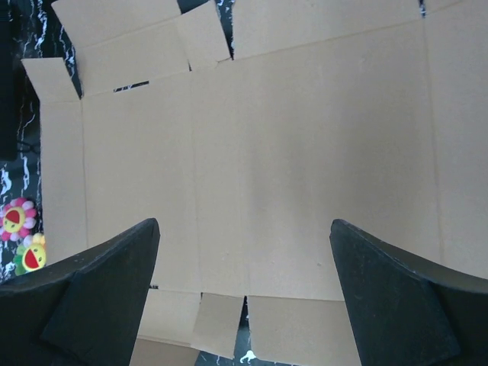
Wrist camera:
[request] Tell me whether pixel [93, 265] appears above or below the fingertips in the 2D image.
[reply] Below.
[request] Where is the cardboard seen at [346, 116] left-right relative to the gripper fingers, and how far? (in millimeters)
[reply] Right 96 mm.
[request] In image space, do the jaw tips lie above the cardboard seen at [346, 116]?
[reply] No.
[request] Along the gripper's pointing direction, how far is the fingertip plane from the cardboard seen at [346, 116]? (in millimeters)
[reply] 150 mm.
